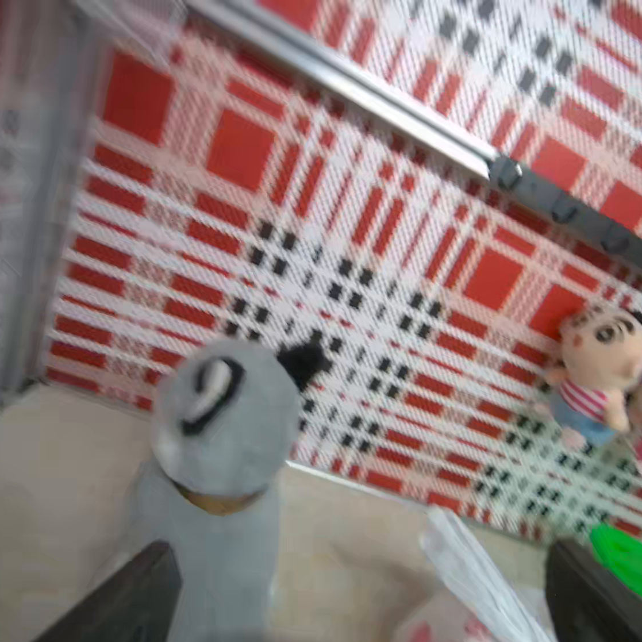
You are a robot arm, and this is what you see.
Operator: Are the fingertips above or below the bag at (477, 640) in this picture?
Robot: In the picture, the fingertips are above the bag at (477, 640).
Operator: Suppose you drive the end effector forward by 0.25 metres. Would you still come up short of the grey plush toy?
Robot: No.
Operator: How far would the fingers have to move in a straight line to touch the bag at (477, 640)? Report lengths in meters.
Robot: I estimate 0.254 metres.
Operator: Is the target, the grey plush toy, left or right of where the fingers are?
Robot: Hmm, left.
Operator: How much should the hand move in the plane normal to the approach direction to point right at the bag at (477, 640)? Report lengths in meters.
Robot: Move 0.086 metres right and 0.219 metres down.
